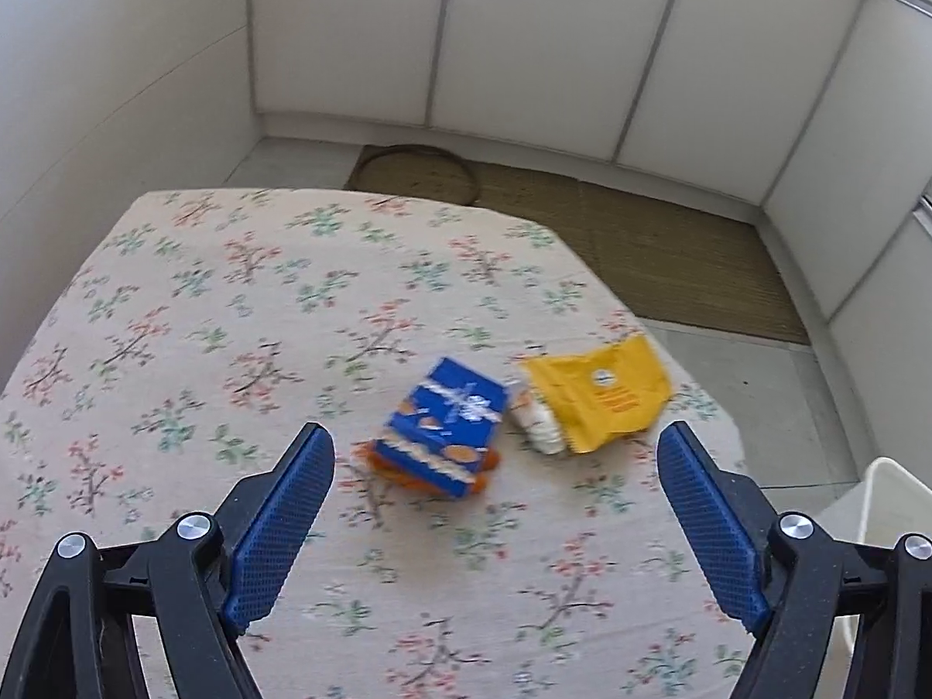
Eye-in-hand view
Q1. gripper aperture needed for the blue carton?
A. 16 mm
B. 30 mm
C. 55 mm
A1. C.

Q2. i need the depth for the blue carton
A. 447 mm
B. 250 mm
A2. B.

